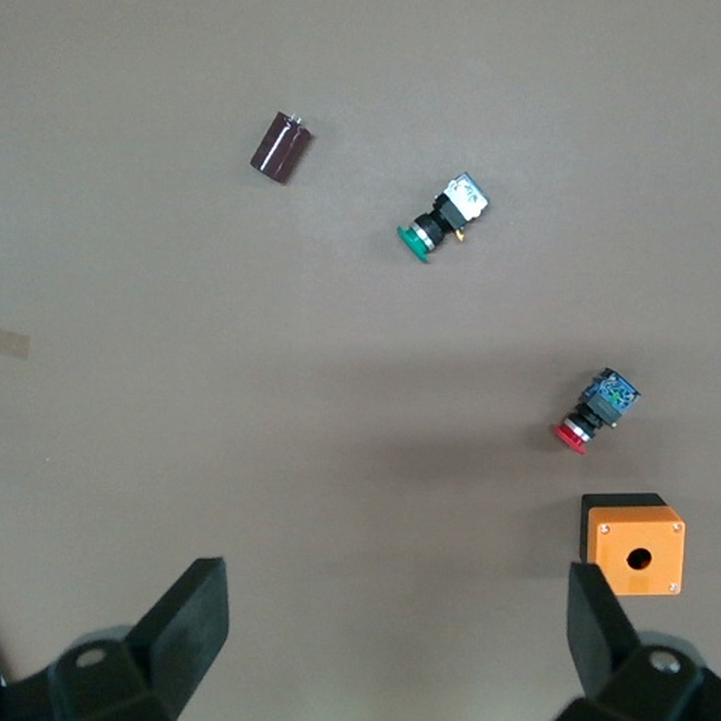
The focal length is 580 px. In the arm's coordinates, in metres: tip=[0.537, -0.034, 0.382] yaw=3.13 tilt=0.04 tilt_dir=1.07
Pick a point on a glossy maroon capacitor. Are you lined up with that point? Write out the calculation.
Glossy maroon capacitor: at (284, 141)
Spot straight below the gripper: (433, 363)
Offset right in the image ≈ -0.121 m
Offset up in the image ≈ 0.195 m
Image right, in the arm's axes = (cos(yaw), sin(yaw)) = (cos(3.13), sin(3.13)) = (-1.000, 0.012)
Image up, in the arm's axes = (-sin(yaw), cos(yaw)) = (-0.012, -1.000)
Move = offset right * image right + offset up * image up = -0.121 * (-1.000, 0.012) + 0.195 * (-0.012, -1.000) = (0.119, -0.196) m
New position = tip + move = (0.537, -0.034) + (0.119, -0.196) = (0.656, -0.230) m
Length of the move = sqrt(0.119^2 + (-0.196)^2) = 0.229 m
Lined up (within 0.02 m)? 0.229 >= 0.02, so no
